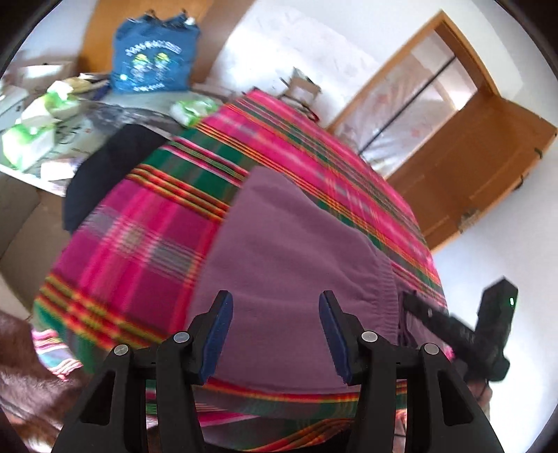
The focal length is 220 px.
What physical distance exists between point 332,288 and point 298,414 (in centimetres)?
12.1

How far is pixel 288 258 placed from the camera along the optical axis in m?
0.186

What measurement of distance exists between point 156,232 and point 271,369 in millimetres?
140

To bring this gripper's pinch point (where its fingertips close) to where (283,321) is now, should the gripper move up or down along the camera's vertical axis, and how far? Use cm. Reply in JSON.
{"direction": "down", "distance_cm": 2.6}

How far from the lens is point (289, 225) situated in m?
0.205

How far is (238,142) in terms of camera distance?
0.992 ft

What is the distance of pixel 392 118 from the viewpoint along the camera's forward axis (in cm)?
144.1

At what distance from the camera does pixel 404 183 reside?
1570mm

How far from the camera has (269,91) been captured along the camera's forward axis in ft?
3.634

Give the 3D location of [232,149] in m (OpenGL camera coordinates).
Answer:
(-0.065, 0.130, -0.284)

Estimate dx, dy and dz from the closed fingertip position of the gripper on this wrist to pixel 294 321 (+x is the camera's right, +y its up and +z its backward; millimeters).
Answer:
(13, -28, -26)

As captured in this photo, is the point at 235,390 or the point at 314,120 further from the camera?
the point at 314,120

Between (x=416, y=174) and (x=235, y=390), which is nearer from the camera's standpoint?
(x=235, y=390)

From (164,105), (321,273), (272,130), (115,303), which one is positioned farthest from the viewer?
(164,105)

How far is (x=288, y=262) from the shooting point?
0.602ft

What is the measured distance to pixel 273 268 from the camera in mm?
173

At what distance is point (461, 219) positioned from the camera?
0.918m

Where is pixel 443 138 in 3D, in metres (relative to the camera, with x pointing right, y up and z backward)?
(1.406, 0.858, -1.270)

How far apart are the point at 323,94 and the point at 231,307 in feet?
4.984

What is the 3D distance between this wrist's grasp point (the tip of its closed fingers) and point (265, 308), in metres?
0.028

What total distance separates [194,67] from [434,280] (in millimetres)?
1495

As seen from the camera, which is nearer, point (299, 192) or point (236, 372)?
point (236, 372)

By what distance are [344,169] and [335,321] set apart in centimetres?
48.4

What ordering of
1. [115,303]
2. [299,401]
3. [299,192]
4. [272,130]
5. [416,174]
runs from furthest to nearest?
[416,174] > [272,130] > [299,192] > [299,401] > [115,303]

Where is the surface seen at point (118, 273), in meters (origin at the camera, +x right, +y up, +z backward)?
(-0.116, -0.024, -0.124)

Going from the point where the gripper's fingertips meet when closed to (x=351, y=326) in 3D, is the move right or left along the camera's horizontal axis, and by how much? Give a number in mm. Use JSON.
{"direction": "right", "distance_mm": 32}

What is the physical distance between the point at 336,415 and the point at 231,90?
1.658 m
